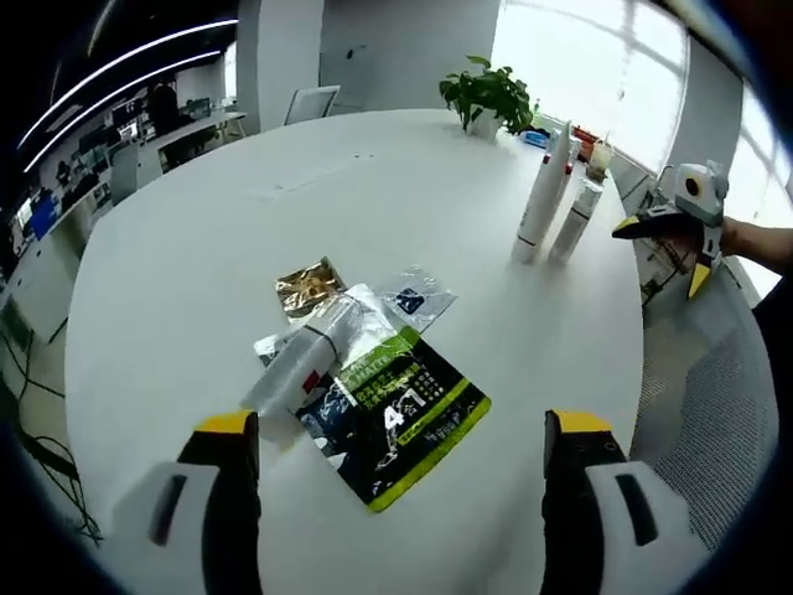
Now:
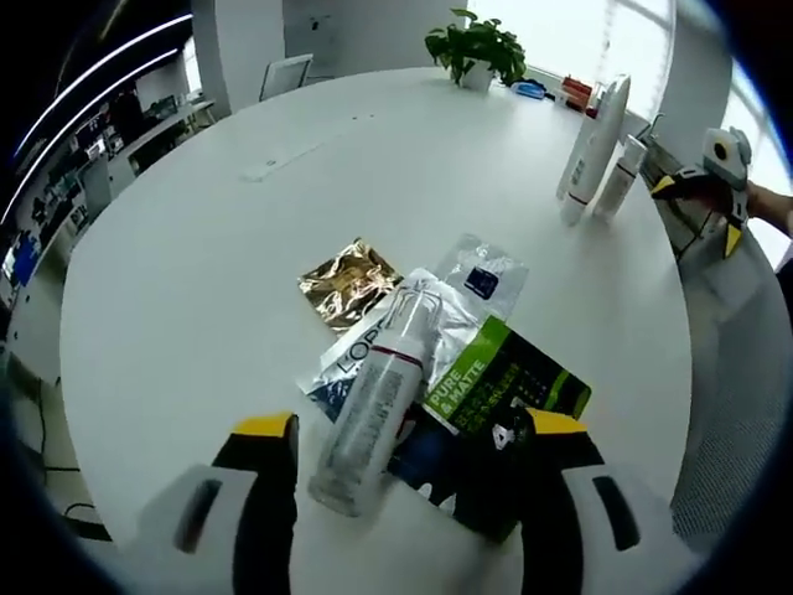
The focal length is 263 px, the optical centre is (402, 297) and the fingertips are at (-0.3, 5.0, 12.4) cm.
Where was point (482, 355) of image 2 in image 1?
[390, 352]
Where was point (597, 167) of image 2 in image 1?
[541, 210]
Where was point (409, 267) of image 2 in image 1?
[355, 282]
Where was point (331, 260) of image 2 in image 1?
[301, 271]
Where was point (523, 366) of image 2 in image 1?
[425, 367]
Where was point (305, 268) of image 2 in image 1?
[280, 274]
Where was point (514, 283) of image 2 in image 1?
[440, 305]
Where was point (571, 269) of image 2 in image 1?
[503, 300]
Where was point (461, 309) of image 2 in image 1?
[383, 317]
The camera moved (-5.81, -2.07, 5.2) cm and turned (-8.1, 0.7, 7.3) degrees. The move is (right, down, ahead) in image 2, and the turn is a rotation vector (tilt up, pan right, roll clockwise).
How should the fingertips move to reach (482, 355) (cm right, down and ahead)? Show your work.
In image 1: (390, 352)
Lens distortion: small
Corrected for the turn = (390, 352) rotated by (8.1, -0.7, -7.3) degrees = (392, 315)
Parallax in x = 392 − 482 = -90 px
Pixels from centre = 392 − 402 = -10 px
Depth = (focal length × move right − pixels from centre × move ahead) / parallax = (263 × (-5.81) − (-10) × 5.2) / (-90) = (-1528.03 − (-52)) / (-90) = -1476.03 / (-90) = 16.4 cm
Right of the camera ≈ 5.3 cm
Down from the camera ≈ 3.8 cm
Offset = (right, down, depth) − fingertips = (5.3, 3.8, 16.4) − (-0.3, 5.0, 12.4) = (5.6, -1.2, 4.0) cm
Between the fingers? no
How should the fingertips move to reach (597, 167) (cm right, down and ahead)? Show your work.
In image 1: (541, 210)
Lens distortion: too large to triangulate
Estimated depth ≈ 18.0 cm
Right of the camera ≈ 19.2 cm
Down from the camera ≈ -12.7 cm
Offset = (right, down, depth) − fingertips = (19.2, -12.7, 18.0) − (-0.3, 5.0, 12.4) = (19.5, -17.7, 5.6) cm
Between the fingers? no
